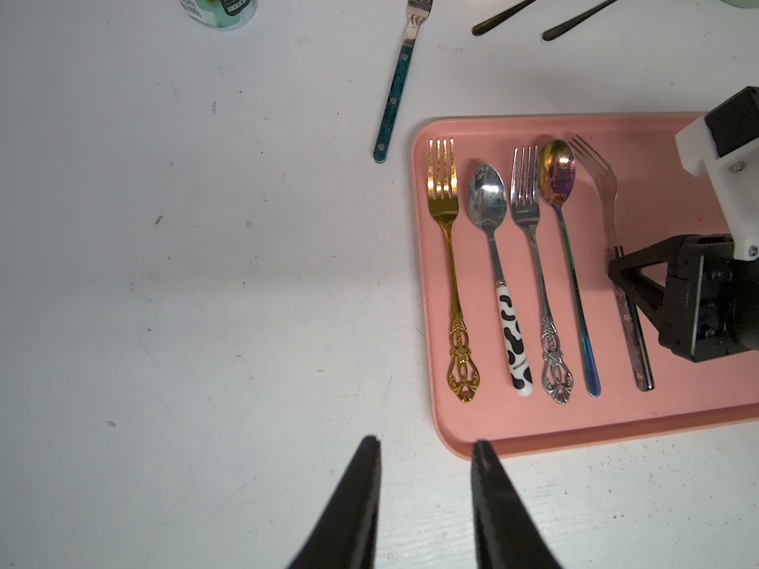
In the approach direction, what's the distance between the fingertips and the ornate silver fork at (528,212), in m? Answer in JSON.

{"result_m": 0.227}

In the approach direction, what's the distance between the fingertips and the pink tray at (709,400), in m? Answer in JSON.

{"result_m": 0.147}

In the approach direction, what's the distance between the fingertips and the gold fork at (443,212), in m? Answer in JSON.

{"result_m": 0.217}

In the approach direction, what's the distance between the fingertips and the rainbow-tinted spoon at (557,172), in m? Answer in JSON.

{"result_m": 0.240}

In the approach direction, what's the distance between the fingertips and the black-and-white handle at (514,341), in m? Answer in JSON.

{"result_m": 0.153}

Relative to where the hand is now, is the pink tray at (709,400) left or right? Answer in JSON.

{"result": "right"}

